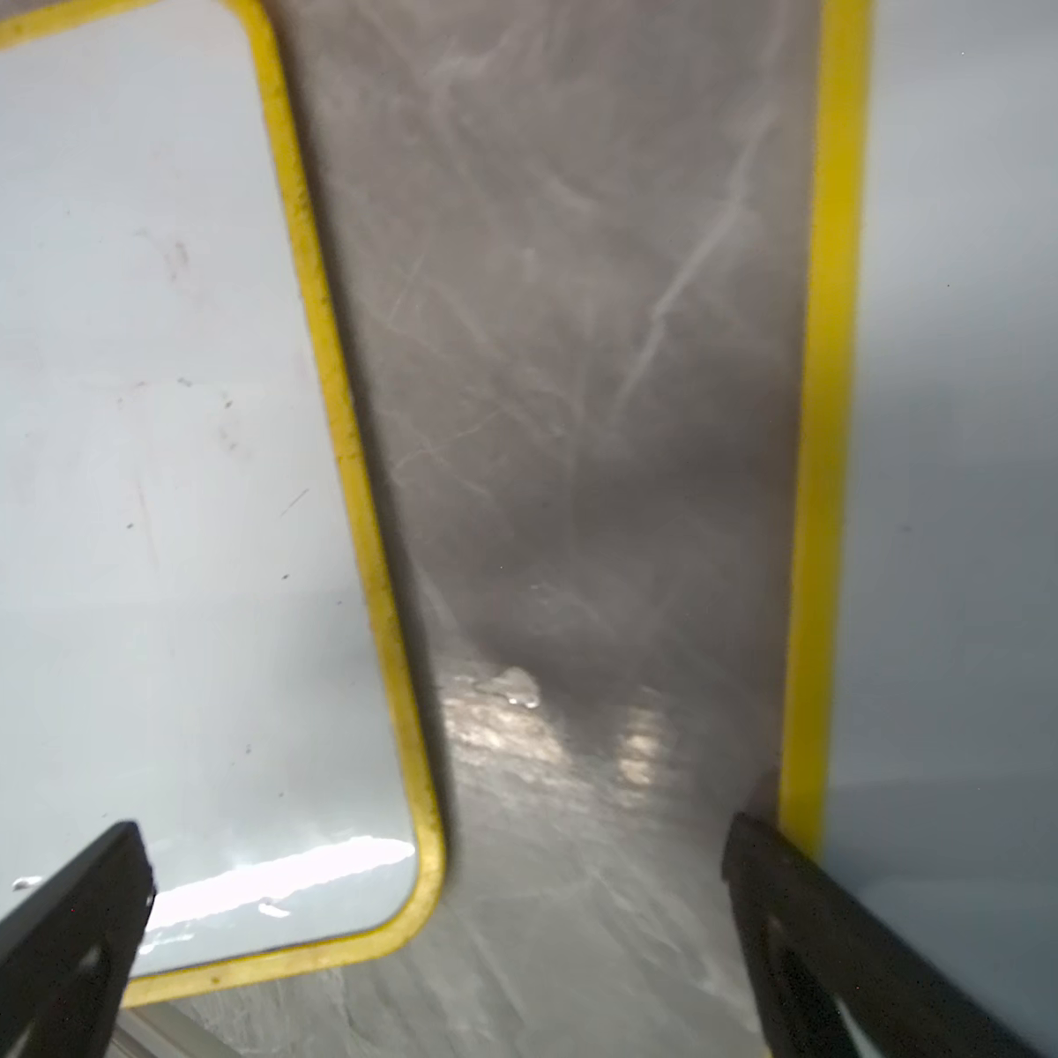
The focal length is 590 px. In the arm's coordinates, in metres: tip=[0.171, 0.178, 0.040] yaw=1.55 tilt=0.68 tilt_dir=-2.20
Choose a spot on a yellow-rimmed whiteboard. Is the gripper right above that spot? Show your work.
Yellow-rimmed whiteboard: at (2, 600)
Spot straight below the gripper: (532, 769)
Gap right in the picture ~ -0.125 m
Gap up in the picture ~ 0.024 m
Picture right, in the arm's axes = (cos(yaw), sin(yaw)) = (cos(1.55), sin(1.55)) = (0.021, 1.000)
Picture up, in the arm's axes = (-sin(yaw), cos(yaw)) = (-1.000, 0.021)
Move = gap right * picture right + gap up * picture up = -0.125 * (0.021, 1.000) + 0.024 * (-1.000, 0.021) = (-0.027, -0.124) m
New position = tip + move = (0.171, 0.178) + (-0.027, -0.124) = (0.144, 0.054) m
Distance to move = sqrt((-0.027)**2 + (-0.124)**2) = 0.127 m
Lined up (within 0.02 m)? 0.127 >= 0.02, so no
